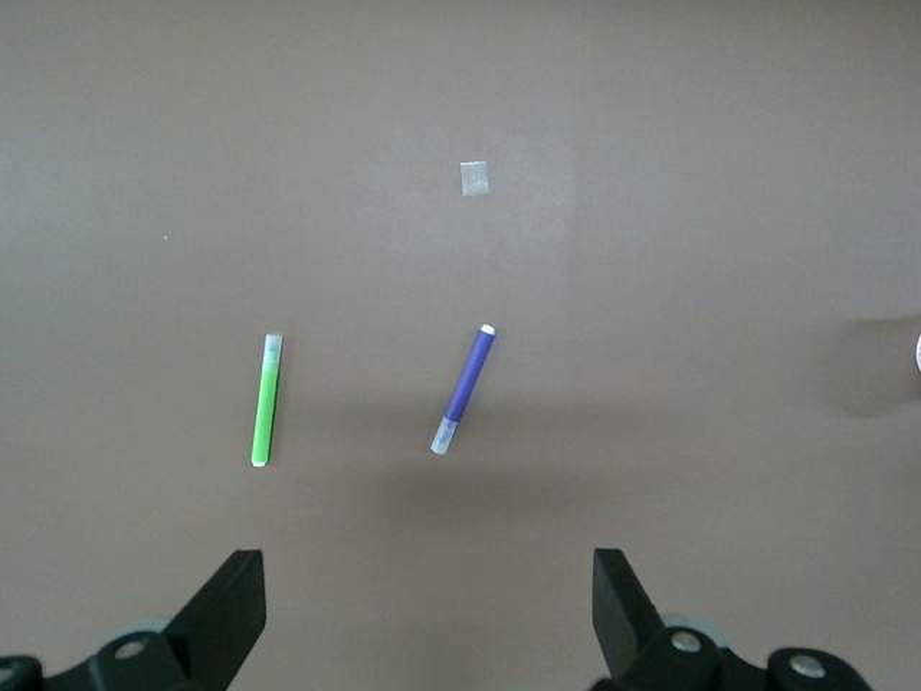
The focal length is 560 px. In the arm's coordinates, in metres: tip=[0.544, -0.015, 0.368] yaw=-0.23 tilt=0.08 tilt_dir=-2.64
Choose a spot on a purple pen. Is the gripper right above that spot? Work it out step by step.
Purple pen: pixel (465, 385)
Where the gripper would land: (477, 362)
Gap right in the image ≈ -0.011 m
Gap up in the image ≈ -0.021 m
Image right, in the arm's axes = (cos(yaw), sin(yaw)) = (cos(-0.23), sin(-0.23)) = (0.974, -0.228)
Image up, in the arm's axes = (-sin(yaw), cos(yaw)) = (0.228, 0.974)
Move = gap right * image right + gap up * image up = -0.011 * (0.974, -0.228) + (-0.021) * (0.228, 0.974) = (-0.016, -0.018) m
Target = tip + move = (0.544, -0.015) + (-0.016, -0.018) = (0.528, -0.033) m
Length of the move = sqrt((-0.016)^2 + (-0.018)^2) = 0.024 m
Lined up (within 0.02 m)? 0.024 >= 0.02, so no
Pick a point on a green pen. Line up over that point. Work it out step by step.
Green pen: pixel (274, 341)
Where the gripper would land: (477, 362)
Gap right in the image ≈ -0.196 m
Gap up in the image ≈ 0.021 m
Image right, in the arm's axes = (cos(yaw), sin(yaw)) = (cos(-0.23), sin(-0.23)) = (0.974, -0.228)
Image up, in the arm's axes = (-sin(yaw), cos(yaw)) = (0.228, 0.974)
Move = gap right * image right + gap up * image up = -0.196 * (0.974, -0.228) + 0.021 * (0.228, 0.974) = (-0.186, 0.065) m
Target = tip + move = (0.544, -0.015) + (-0.186, 0.065) = (0.358, 0.050) m
Length of the move = sqrt((-0.186)^2 + 0.065^2) = 0.197 m
Already lined up (within 0.02 m)? 0.197 >= 0.02, so no
